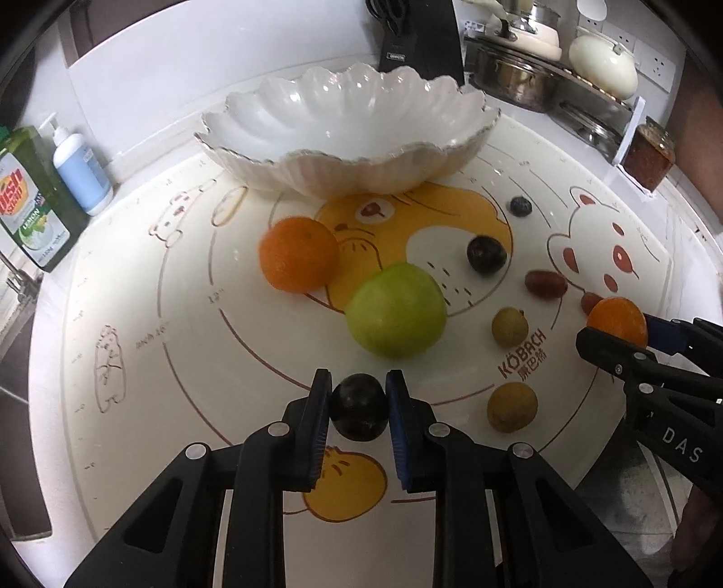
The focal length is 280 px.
(1) Work out which of the green apple at column 396, row 316 and the printed mat at column 135, row 289 is closer to the camera.
Solution: the green apple
(2) Kindly provide the distance between the dark plum at column 359, row 412 and the spot at pixel column 310, row 500. [millimeters]
Solution: 59 mm
(3) Depth comparison between the blueberry at column 520, row 206 and the white scalloped bowl at column 280, row 113: which is farther?
Solution: the white scalloped bowl
